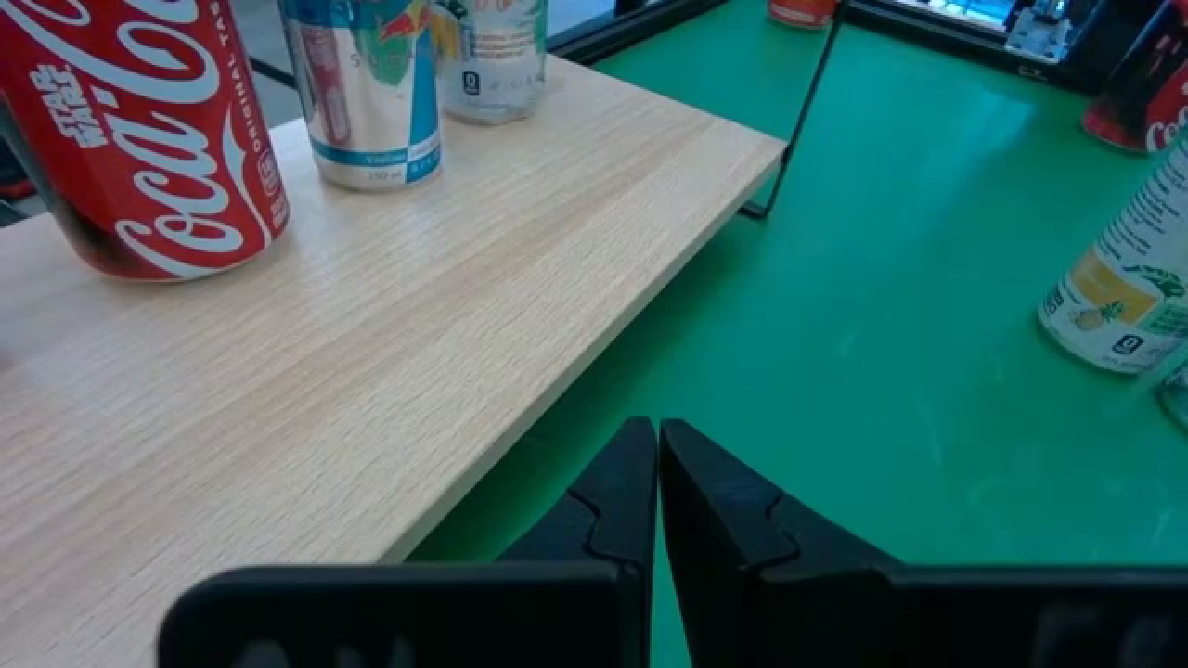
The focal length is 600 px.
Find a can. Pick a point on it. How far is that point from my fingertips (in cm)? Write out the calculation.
Where the fingertips would meet: pixel (654, 445), depth ≈ 11.0 cm
Can: pixel (361, 43), depth ≈ 21.2 cm
Ahead = object depth - fingertip depth = 21.2 - 11.0 = 10.2 cm
Right of the fingertips ≈ -9.5 cm
Down from the fingertips ≈ -12.5 cm
Total distance = √(ahead² + right² + down²) = √(10.2² + (-9.5)² + (-12.5)²) = 18.7 cm
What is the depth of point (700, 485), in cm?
7.7
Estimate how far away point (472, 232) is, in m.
0.243
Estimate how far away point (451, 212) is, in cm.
25.2
